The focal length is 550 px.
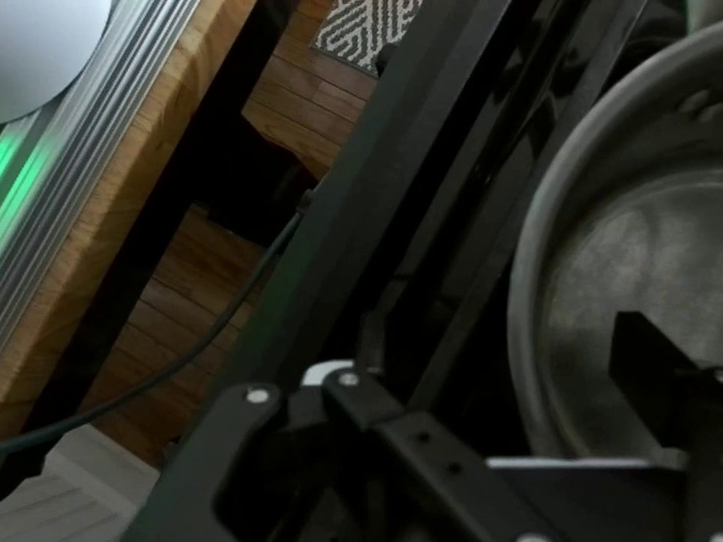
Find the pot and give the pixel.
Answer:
(712, 241)

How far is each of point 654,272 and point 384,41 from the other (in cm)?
120.7

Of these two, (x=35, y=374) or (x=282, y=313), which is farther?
(x=35, y=374)

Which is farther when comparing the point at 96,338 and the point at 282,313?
the point at 96,338

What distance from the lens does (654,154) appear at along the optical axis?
0.612 feet

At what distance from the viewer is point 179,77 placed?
1.142 ft

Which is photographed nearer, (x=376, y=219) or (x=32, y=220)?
(x=376, y=219)

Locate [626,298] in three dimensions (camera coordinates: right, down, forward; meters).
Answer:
(0.099, 0.010, 0.200)

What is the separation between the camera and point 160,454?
1.203 metres

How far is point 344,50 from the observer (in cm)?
129.4

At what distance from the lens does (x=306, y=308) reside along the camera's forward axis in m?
0.218

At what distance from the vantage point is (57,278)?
34.3cm

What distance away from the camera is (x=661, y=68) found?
14.6cm

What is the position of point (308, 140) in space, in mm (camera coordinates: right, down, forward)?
(-120, -300, 1281)

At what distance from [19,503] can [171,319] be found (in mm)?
433

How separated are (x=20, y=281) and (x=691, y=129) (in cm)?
34.6

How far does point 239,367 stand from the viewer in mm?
221

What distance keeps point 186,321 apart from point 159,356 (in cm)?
9.6
